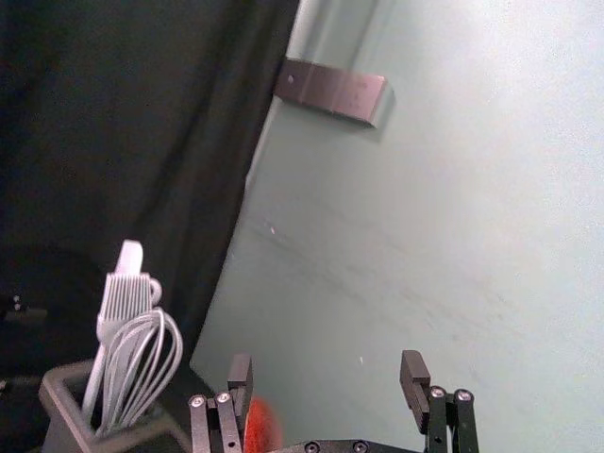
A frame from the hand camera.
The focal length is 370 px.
I'd like the distance from the camera to pixel (377, 147). Answer: 0.750 m.
Distance from camera to pixel (34, 122): does it exceed 0.9 m? Answer: No.
Tell me if pixel (559, 312) is farther away than pixel (251, 288). Answer: No.
Can you see whether pixel (204, 153) or pixel (469, 22) is farther from the camera? Answer: Pixel (204, 153).
How far back from the lens is pixel (17, 310)? Answer: 0.371 m.
Find the distance between pixel (34, 122) and pixel (377, 147). Answer: 0.641 m.
